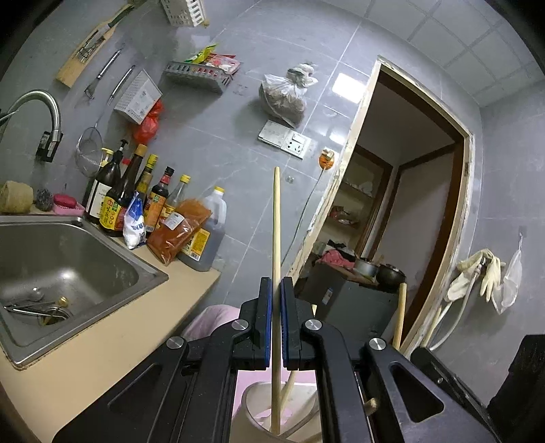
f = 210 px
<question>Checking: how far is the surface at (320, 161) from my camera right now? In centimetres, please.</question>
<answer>approximately 68.3 cm</answer>
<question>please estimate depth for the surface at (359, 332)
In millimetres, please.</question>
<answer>approximately 1102 mm</answer>
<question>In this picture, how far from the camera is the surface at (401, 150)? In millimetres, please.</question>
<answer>approximately 1649 mm</answer>
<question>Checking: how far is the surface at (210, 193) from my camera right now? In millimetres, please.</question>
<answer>approximately 669 mm</answer>
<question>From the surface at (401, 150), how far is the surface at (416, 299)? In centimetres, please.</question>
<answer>approximately 147.8 cm</answer>
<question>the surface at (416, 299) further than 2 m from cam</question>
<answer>no</answer>
